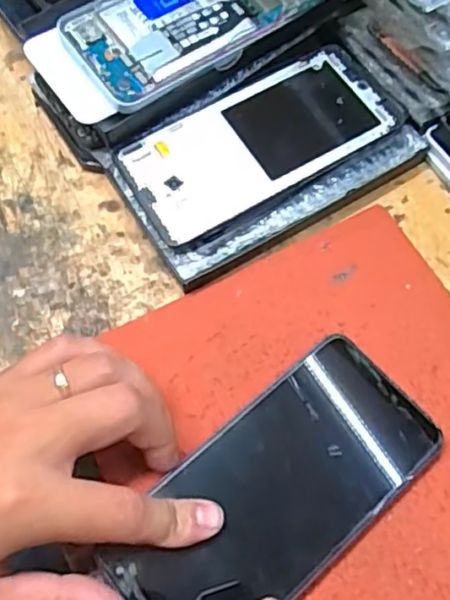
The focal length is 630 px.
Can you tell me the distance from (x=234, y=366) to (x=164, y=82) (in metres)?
0.162

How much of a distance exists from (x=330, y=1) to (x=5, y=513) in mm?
324

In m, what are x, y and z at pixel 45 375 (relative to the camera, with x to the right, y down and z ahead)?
(-0.079, 0.032, 0.281)

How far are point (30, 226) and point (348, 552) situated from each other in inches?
9.37

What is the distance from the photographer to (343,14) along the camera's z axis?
15.79 inches

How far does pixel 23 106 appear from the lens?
1.315 feet

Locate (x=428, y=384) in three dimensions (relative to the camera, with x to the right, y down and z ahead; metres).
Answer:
(0.101, 0.041, 0.322)

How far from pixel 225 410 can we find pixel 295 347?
4.8 centimetres

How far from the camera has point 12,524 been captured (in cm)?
24.3

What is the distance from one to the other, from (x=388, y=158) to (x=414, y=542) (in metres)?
0.202

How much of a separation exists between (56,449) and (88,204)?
16.1 centimetres

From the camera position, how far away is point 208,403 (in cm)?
31.8

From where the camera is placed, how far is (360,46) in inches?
15.51

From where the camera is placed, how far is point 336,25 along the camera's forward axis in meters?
0.407

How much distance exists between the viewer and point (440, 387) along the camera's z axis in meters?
0.321

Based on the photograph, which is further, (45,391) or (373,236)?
(373,236)

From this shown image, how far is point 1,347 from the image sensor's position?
1.096 feet

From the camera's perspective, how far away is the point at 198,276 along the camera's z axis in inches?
13.34

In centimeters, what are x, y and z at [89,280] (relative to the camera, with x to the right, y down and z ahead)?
(-7.5, -1.2, 35.0)
